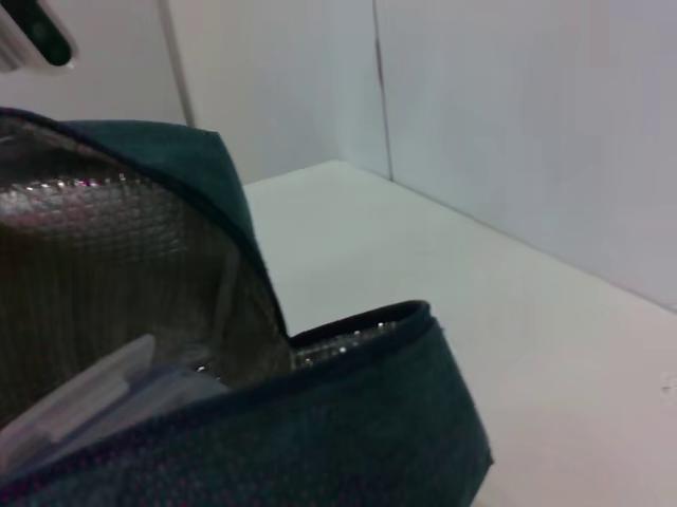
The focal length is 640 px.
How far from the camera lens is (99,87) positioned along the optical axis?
134.5 cm

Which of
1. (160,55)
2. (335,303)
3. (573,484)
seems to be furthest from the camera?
(160,55)

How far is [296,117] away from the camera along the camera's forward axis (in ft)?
2.907

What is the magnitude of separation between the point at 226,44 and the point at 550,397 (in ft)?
2.691

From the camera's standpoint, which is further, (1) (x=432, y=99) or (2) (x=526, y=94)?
(1) (x=432, y=99)

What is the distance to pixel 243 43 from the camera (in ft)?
3.120

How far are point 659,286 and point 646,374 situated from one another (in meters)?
0.083

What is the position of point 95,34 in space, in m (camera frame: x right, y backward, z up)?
(-0.501, -1.299, 0.448)

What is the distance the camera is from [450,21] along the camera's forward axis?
550mm

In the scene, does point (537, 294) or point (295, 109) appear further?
point (295, 109)

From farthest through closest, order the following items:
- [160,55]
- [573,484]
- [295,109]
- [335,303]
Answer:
[160,55] → [295,109] → [335,303] → [573,484]

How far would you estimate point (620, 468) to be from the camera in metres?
0.346

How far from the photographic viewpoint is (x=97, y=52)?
1314mm

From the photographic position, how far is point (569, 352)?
43.7 cm

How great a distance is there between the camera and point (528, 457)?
357mm

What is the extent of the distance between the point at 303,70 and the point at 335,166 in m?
0.129

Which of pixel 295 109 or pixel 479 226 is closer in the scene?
pixel 479 226

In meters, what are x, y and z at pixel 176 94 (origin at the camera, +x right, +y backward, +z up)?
(-0.369, -1.404, 0.354)

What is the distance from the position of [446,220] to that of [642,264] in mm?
205

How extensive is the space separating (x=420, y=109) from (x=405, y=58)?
0.050 meters

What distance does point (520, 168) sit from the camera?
542 mm

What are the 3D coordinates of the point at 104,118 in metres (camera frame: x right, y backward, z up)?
(-0.516, -1.380, 0.295)

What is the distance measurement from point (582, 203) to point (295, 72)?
0.464 meters
